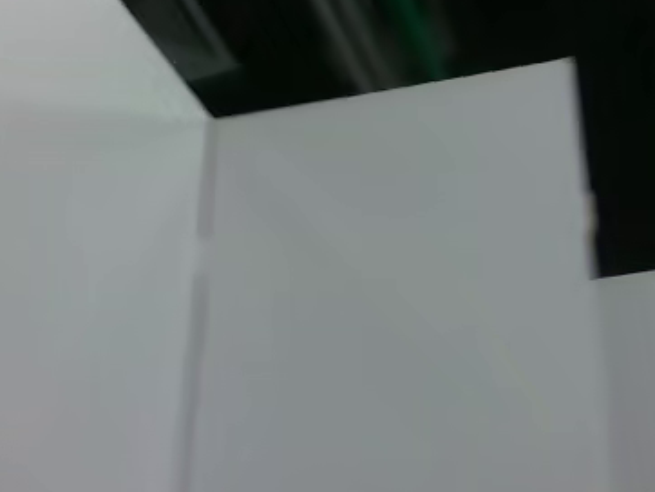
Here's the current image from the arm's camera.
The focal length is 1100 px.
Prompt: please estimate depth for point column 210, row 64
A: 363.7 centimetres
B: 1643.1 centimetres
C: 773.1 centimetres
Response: A

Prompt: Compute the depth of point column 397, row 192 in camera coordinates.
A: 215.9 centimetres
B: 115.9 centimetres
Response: B

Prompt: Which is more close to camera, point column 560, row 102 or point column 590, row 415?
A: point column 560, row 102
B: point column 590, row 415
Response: B

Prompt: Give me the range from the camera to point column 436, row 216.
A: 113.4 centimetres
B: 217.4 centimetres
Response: A

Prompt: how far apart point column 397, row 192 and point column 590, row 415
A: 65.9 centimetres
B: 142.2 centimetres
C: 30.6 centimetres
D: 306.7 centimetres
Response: C

